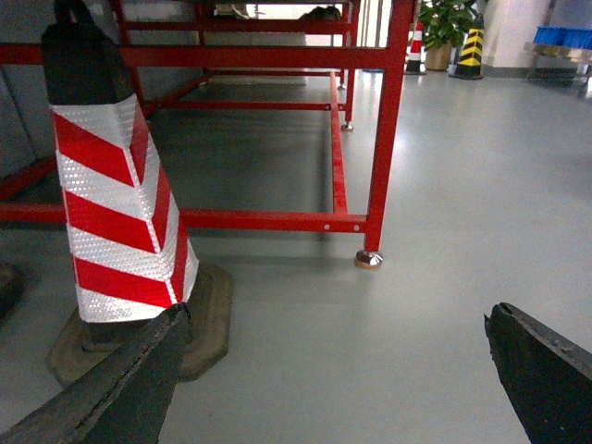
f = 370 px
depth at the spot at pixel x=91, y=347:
0.75 m.
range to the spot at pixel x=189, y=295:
0.81 m.
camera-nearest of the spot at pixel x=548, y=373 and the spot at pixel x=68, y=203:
The spot at pixel x=548, y=373.
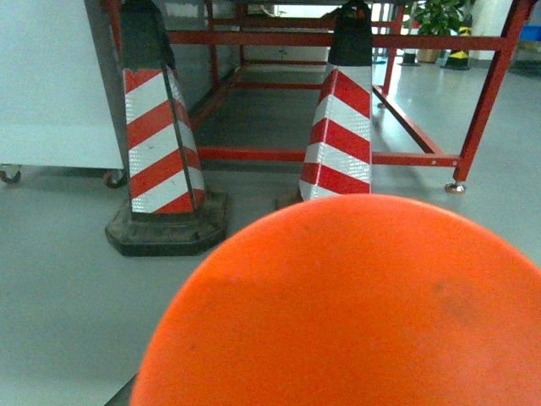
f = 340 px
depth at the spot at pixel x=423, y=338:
0.07 m.
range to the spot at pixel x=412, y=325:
0.07 m.
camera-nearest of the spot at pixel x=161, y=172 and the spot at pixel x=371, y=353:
The spot at pixel x=371, y=353.
